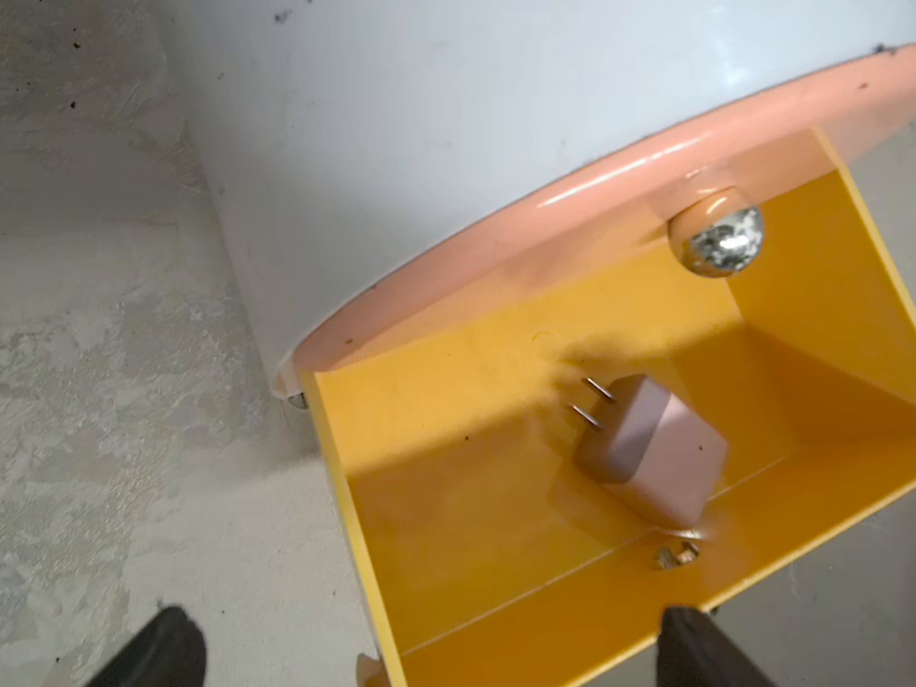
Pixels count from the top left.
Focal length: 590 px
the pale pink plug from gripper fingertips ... 0.167 m
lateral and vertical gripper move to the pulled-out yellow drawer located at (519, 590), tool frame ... 0.032 m right, then 0.110 m down
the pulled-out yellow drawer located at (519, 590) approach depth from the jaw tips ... 0.096 m
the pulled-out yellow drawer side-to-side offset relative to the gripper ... 0.032 m right
